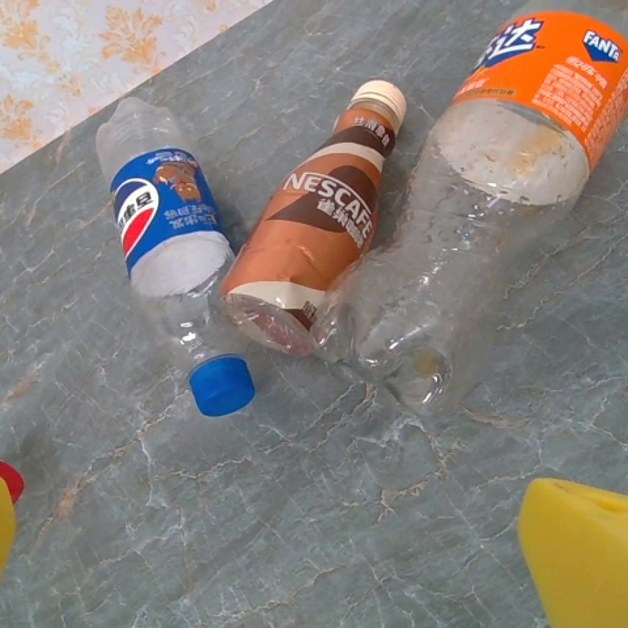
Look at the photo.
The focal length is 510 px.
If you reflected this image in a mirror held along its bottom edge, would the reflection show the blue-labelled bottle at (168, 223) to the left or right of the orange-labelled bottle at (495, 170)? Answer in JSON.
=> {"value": "left"}
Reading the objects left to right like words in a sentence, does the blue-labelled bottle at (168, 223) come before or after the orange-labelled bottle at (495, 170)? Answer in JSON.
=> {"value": "before"}
